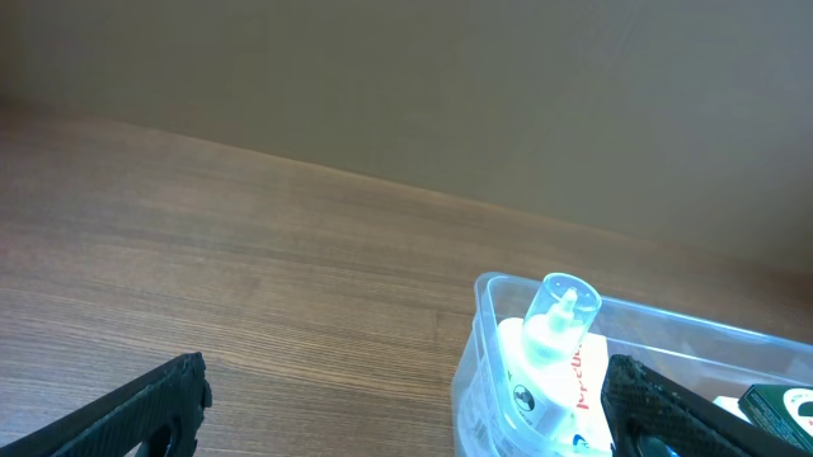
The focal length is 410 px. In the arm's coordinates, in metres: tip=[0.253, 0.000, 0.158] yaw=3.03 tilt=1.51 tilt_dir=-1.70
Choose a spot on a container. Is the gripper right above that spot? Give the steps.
Container: at (718, 357)
Spot straight below the gripper: below the image
Gap right in the image ~ 0.266 m
Gap up in the image ~ 0.155 m
Image right, in the arm's axes = (cos(yaw), sin(yaw)) = (cos(3.03), sin(3.03)) = (-0.994, 0.111)
Image up, in the arm's axes = (-sin(yaw), cos(yaw)) = (-0.111, -0.994)
Move = gap right * image right + gap up * image up = 0.266 * (-0.994, 0.111) + 0.155 * (-0.111, -0.994) = (-0.282, -0.125) m
Target = tip + move = (0.253, 0.000) + (-0.282, -0.125) = (-0.029, -0.125) m
Length of the move = sqrt((-0.282)**2 + (-0.125)**2) = 0.308 m
Lined up (within 0.02 m)? 0.308 >= 0.02, so no
